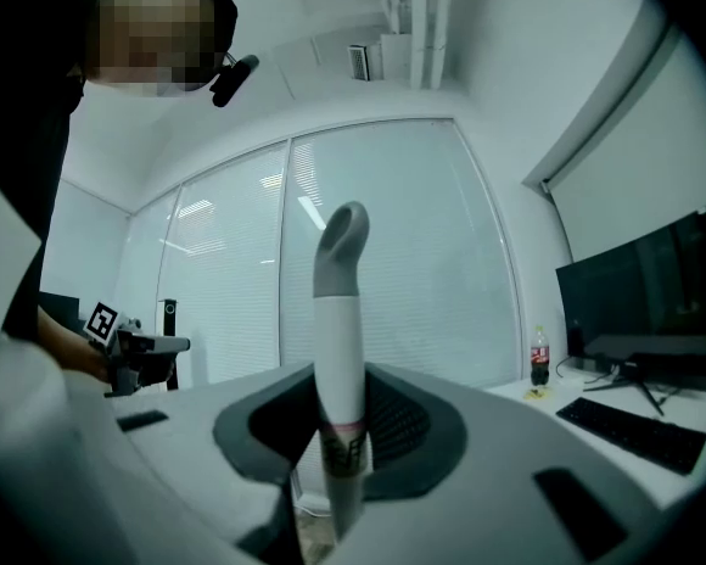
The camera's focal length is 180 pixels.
which farther pixel column 412, row 168 or pixel column 290, row 134:
Pixel column 290, row 134.
camera depth of pixel column 263, row 273:
0.911 m.
sensor-to-pixel column 323, row 162 distance:
0.986 m.
pixel column 446, row 150 depth from viewpoint:
0.885 m.
distance pixel column 446, row 150 to pixel column 290, row 134:
1.057 m.
